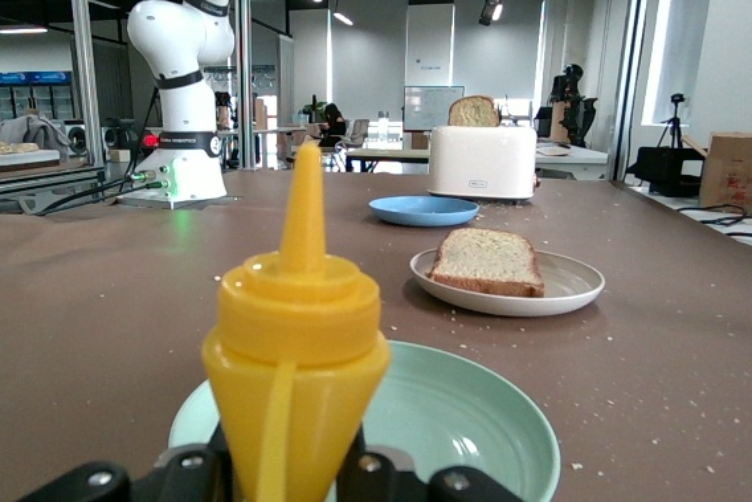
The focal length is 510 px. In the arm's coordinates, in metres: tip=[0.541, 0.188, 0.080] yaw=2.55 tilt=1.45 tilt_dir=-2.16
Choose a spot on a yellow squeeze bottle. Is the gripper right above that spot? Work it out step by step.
Yellow squeeze bottle: pixel (297, 341)
Spot straight below the gripper: below the image
Gap right in the image ≈ 0.004 m
Gap up in the image ≈ -0.047 m (measured in the arm's xy plane; from this camera angle, the point appears above the landing spot)
Image right, in the arm's axes = (cos(yaw), sin(yaw)) = (cos(2.55), sin(2.55)) = (-0.830, 0.558)
Image up, in the arm's axes = (-sin(yaw), cos(yaw)) = (-0.558, -0.830)
Move = gap right * image right + gap up * image up = 0.004 * (-0.830, 0.558) + (-0.047) * (-0.558, -0.830) = (0.023, 0.041) m
New position = tip + move = (0.541, 0.188) + (0.023, 0.041) = (0.564, 0.229) m
Distance to move = sqrt(0.023^2 + 0.041^2) = 0.047 m
Lined up (within 0.02 m)? 0.047 >= 0.02, so no
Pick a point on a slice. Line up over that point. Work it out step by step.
Slice: pixel (483, 260)
Spot straight below the gripper: below the image
Gap right in the image ≈ 0.183 m
Gap up in the image ≈ 0.395 m
Image right, in the arm's axes = (cos(yaw), sin(yaw)) = (cos(2.55), sin(2.55)) = (-0.830, 0.558)
Image up, in the arm's axes = (-sin(yaw), cos(yaw)) = (-0.558, -0.830)
Move = gap right * image right + gap up * image up = 0.183 * (-0.830, 0.558) + 0.395 * (-0.558, -0.830) = (-0.372, -0.226) m
New position = tip + move = (0.541, 0.188) + (-0.372, -0.226) = (0.169, -0.038) m
Distance to move = sqrt((-0.372)^2 + (-0.226)^2) = 0.435 m
Already lined up (within 0.02 m)? 0.435 >= 0.02, so no
